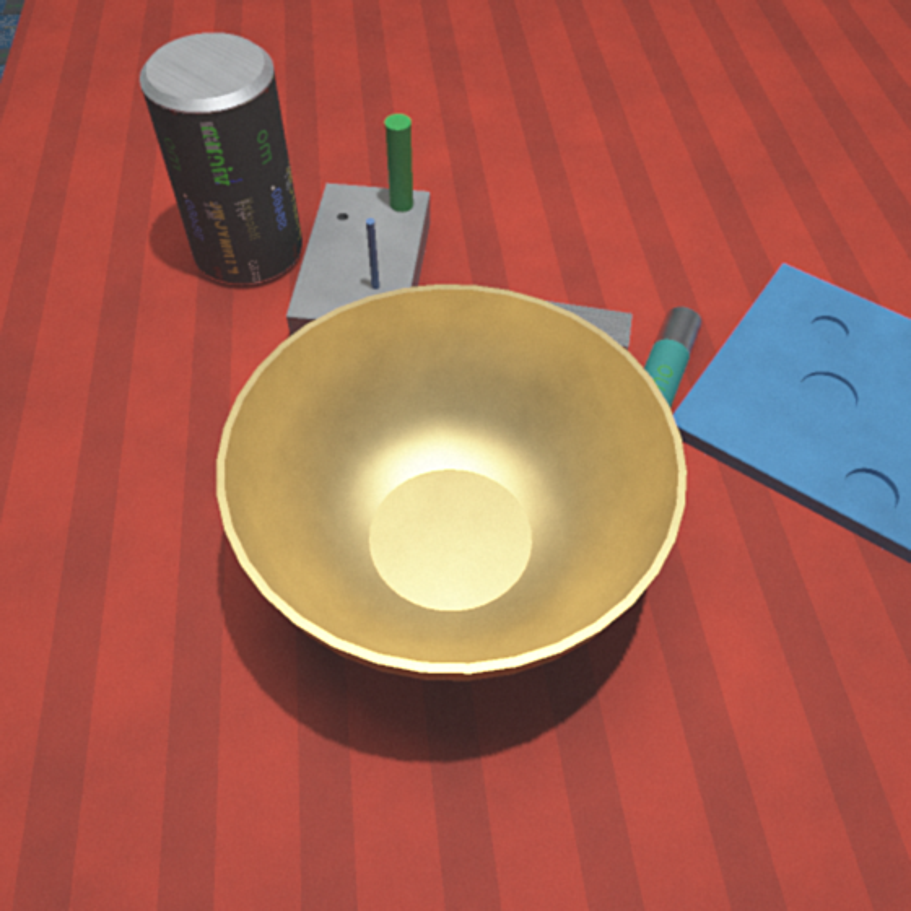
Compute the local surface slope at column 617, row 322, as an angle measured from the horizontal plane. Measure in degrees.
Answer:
0
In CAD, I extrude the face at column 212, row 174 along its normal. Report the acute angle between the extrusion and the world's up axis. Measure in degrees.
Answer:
90
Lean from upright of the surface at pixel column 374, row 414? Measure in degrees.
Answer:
41
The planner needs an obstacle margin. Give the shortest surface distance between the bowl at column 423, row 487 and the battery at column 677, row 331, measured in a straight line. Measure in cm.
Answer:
4.4
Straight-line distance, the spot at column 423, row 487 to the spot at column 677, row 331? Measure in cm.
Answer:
16.4
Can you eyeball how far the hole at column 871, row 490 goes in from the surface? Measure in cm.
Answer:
0.4
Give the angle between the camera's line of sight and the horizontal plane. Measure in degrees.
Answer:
55
